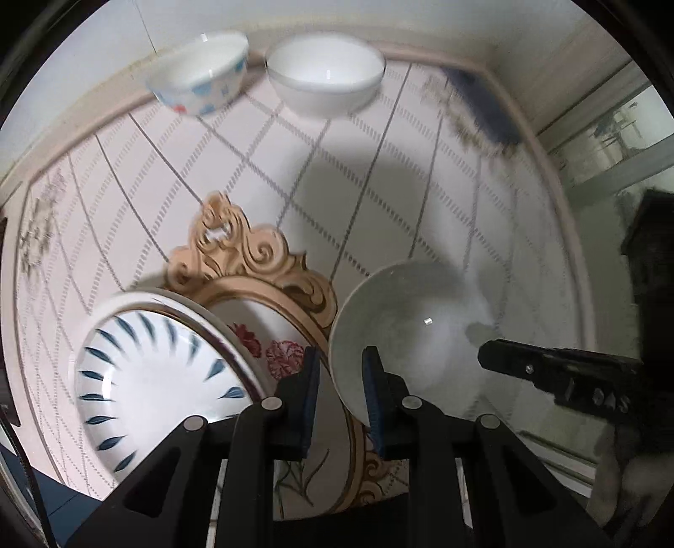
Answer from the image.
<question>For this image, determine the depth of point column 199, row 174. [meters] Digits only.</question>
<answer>0.197</answer>
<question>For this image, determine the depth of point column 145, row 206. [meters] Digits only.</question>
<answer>0.187</answer>
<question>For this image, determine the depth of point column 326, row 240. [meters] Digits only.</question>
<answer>0.204</answer>
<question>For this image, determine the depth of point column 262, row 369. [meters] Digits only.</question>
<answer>0.185</answer>
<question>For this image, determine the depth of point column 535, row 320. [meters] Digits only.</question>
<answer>0.222</answer>
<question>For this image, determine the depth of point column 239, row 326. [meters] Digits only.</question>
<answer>0.187</answer>
